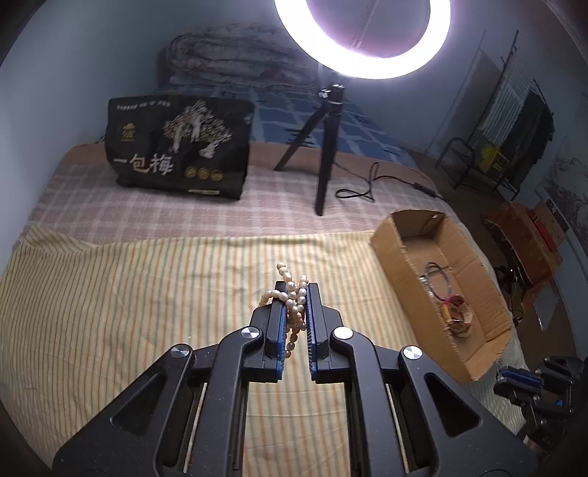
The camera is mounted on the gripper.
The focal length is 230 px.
The box seen at [400, 257] has a depth from the camera of twenty-six centimetres.
The range from the camera to the folded quilt seen at [235, 51] is seventy-one centimetres.
The range offset of the black tripod seen at [327, 147] beyond the black printed bag seen at [180, 146] is five centimetres.
The distance between the camera and the surface at [143, 116] comes out to twenty-three centimetres.
Of the surface at [365, 103] and the striped yellow cloth seen at [147, 293], the camera is farther from the surface at [365, 103].
The camera is separated from the surface at [401, 225] by thirty-three centimetres.
Looking through the camera, the surface at [125, 335] is about sixteen centimetres away.
